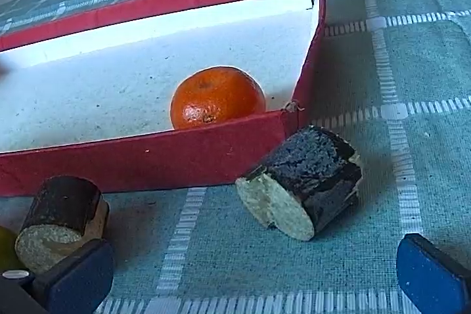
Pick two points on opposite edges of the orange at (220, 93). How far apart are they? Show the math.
Physical size ~ 4.4 cm
Opposite edges: (169, 107), (258, 84)
Size in pixels = sqrt((258 - 169)**2 + (107 - 84)**2) = 92 px
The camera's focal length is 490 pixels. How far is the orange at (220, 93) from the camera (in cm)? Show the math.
Distance from the camera = focal length * physical size / size in pixels = 490 * 4.4 / 92 = 23.4 cm
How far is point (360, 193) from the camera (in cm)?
19.2
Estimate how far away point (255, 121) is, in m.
0.196
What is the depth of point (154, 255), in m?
0.193
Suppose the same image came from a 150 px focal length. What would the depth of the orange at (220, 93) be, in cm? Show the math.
Distance from the camera = focal length * physical size / size in pixels = 150 * 4.4 / 92 = 7.2 cm
